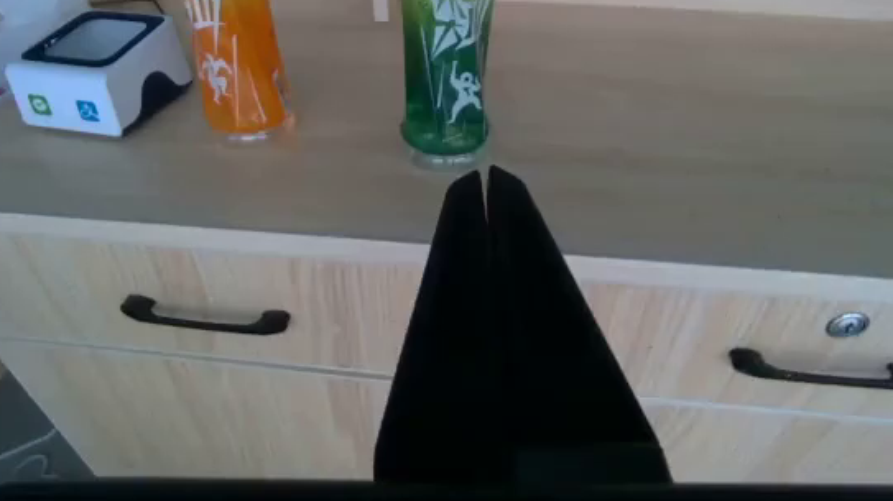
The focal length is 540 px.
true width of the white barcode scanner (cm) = 14
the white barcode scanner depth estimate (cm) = 41
